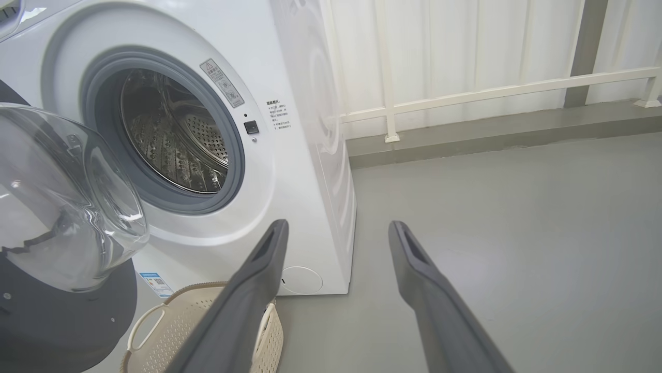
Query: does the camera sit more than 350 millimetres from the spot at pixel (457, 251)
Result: Yes.
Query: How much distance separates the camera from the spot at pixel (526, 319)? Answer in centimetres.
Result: The depth is 52.0 centimetres.
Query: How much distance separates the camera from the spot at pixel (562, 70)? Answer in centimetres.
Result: I'd estimate 106.6 centimetres.
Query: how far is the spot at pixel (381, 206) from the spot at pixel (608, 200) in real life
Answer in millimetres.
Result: 693 millimetres or so.
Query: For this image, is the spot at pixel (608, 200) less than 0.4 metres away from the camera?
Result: No.
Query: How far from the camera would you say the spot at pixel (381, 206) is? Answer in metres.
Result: 0.974 metres, roughly.
